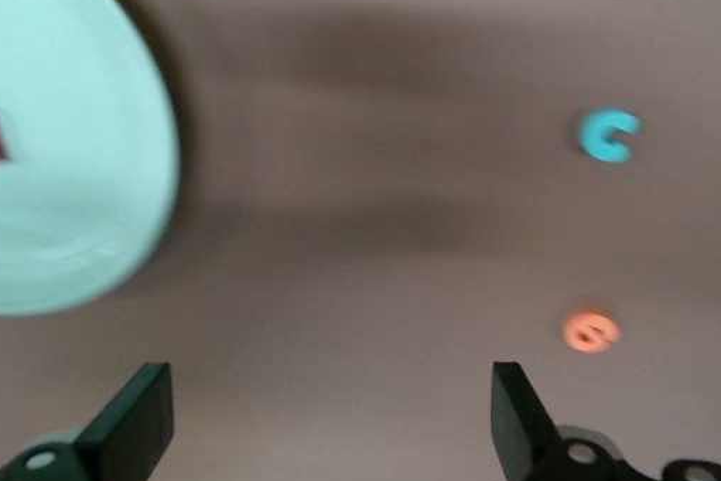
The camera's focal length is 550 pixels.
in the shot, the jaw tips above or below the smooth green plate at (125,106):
Below
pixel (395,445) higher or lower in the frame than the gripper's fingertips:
Lower
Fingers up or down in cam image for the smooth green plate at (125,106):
Up
